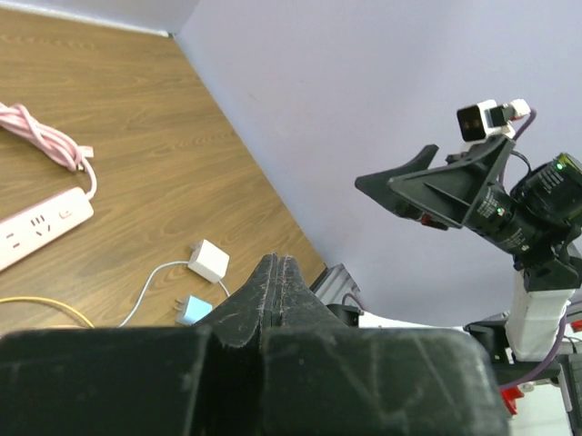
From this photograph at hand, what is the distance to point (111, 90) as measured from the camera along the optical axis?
2.154 feet

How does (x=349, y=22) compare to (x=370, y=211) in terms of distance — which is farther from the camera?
(x=370, y=211)

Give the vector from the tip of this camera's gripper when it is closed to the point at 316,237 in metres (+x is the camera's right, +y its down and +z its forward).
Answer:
(0.064, 0.021, 0.783)

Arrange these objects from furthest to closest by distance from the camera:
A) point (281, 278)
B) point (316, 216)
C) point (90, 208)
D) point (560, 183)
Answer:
point (316, 216) > point (90, 208) > point (560, 183) > point (281, 278)

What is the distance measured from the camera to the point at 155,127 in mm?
696

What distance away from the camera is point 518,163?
2.215 ft

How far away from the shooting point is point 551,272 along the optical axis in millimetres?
419

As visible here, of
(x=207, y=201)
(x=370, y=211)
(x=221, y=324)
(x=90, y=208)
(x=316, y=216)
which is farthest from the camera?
(x=316, y=216)

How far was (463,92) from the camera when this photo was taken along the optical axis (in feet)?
2.260

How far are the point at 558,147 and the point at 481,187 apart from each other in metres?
0.460

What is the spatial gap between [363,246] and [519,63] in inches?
19.53

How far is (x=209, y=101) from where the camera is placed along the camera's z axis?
88.1cm

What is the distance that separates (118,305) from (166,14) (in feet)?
2.340

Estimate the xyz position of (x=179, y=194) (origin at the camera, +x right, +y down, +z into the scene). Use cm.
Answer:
(-21.1, -5.3, 65.8)

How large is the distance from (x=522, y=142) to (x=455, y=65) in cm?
19.5

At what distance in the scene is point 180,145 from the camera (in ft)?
2.372

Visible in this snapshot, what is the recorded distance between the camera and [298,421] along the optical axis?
0.029 meters

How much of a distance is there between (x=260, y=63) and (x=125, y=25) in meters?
0.305

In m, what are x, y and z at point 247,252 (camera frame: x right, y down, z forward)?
(-0.092, 0.058, 0.720)

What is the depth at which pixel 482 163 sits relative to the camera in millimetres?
342

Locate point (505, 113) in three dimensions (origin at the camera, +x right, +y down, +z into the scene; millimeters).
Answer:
(232, -120, 386)

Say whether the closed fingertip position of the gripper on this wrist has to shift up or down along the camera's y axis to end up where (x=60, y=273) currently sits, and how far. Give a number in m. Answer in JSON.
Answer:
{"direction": "down", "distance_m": 0.048}

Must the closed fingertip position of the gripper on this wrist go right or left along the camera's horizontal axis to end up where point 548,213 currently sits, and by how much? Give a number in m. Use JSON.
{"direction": "right", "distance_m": 0.279}

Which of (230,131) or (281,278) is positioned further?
(230,131)

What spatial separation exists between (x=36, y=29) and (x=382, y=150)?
685mm

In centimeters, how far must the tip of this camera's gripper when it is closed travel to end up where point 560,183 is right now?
35.4

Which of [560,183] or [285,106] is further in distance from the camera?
[285,106]
